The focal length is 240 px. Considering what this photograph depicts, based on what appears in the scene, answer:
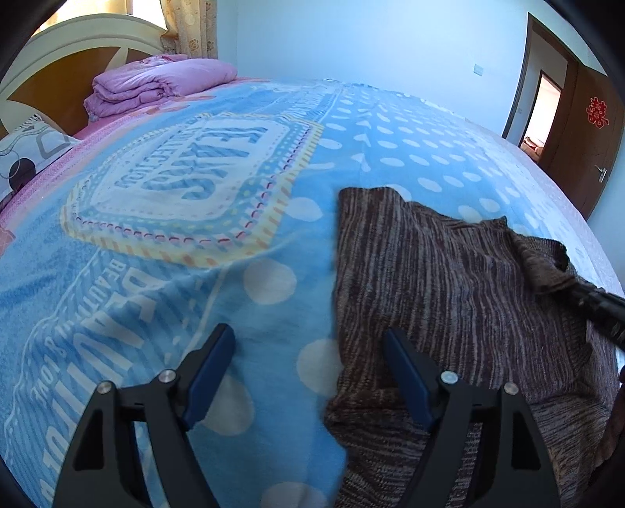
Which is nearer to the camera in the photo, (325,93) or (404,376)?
(404,376)

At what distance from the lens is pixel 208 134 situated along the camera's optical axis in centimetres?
27.5

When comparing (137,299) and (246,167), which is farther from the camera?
(246,167)

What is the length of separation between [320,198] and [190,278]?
117mm

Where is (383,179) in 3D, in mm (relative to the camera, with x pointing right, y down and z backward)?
(79, -88, -224)

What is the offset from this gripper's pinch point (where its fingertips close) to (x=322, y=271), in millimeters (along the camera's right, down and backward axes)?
(10, -32, -8)

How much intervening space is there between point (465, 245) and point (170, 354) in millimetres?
201

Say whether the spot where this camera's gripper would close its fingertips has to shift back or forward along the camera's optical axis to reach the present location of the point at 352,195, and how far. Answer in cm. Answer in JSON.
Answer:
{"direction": "forward", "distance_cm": 4.2}

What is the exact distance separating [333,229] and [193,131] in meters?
0.28

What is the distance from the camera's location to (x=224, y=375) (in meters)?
0.10

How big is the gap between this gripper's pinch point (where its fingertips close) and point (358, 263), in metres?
0.05

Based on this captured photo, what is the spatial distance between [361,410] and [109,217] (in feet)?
0.78

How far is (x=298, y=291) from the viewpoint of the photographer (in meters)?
0.13

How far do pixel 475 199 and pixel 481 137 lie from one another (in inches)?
23.38

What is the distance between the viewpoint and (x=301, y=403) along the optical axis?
3.59 inches

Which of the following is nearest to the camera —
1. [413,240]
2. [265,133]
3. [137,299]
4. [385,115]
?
[137,299]

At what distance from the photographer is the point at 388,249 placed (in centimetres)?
13.7

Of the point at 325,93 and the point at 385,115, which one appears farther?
the point at 325,93

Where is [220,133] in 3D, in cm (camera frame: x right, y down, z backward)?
(-11.7, -18.3, -27.7)

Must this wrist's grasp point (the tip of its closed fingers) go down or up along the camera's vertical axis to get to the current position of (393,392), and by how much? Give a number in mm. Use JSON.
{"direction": "down", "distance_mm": 19}

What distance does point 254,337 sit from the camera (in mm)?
108

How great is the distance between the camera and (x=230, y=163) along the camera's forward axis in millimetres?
220

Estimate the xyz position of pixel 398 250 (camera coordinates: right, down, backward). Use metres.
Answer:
(0.056, -0.010, -0.136)

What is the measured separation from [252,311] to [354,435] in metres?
0.08

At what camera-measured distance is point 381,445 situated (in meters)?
0.08

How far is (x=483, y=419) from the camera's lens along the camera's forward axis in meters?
0.05

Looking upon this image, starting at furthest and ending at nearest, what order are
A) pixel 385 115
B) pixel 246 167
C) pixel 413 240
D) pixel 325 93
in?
pixel 325 93 > pixel 385 115 > pixel 246 167 > pixel 413 240
